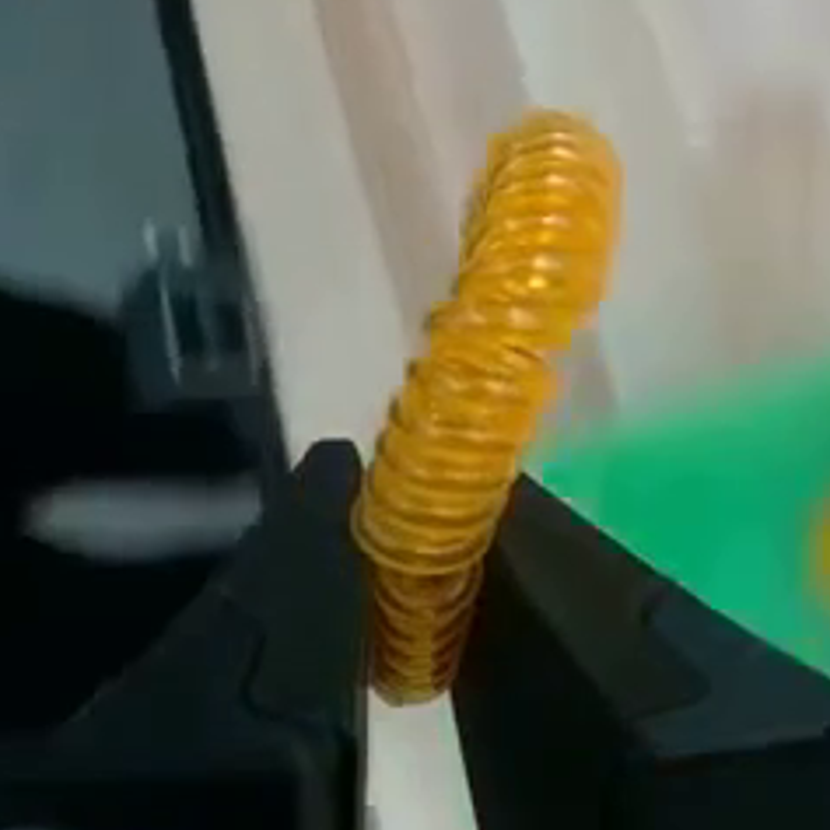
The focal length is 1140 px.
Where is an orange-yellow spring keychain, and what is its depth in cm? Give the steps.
Location: (548, 197)
Edges: (406, 379), (537, 429)
Apparent size = √((537 − 406)² + (429 − 379)²) = 140 px
Physical size ≈ 1.2 cm
Distance from the camera = focal length × physical size ÷ apparent size = 1140 × 1.2 ÷ 140 = 9.8 cm
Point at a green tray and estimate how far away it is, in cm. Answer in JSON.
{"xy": [712, 485], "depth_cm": 35.2}
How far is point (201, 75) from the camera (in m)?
0.503
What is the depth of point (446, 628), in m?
0.088
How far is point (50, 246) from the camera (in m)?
1.852
